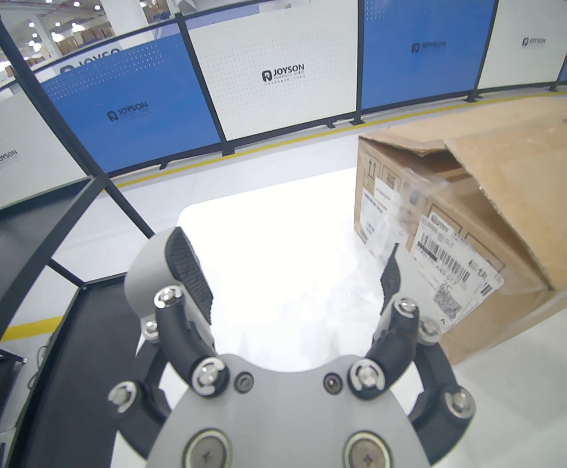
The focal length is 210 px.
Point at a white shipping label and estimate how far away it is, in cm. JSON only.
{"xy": [459, 278], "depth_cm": 17.0}
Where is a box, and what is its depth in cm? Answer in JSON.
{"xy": [469, 189], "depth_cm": 16.6}
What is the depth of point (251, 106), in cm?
207.8
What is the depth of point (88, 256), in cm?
142.8
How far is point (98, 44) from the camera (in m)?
1.528
